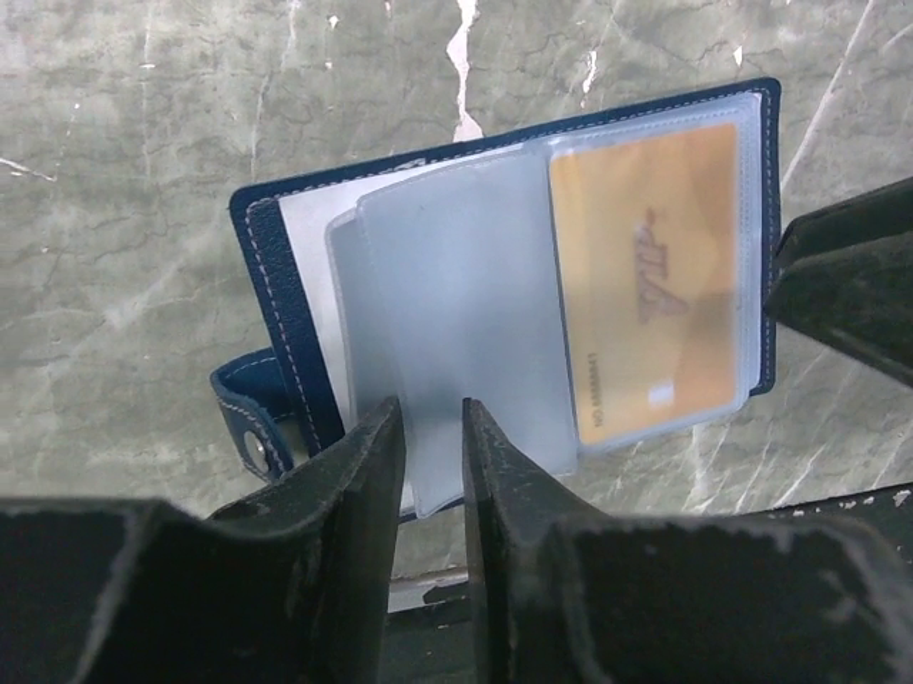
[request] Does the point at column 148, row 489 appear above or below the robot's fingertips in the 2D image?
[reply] below
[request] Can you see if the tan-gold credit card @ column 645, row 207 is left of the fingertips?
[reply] no
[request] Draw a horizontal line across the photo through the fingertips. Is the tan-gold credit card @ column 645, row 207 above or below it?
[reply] above
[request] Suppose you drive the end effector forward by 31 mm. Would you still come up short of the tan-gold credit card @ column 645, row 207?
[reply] yes
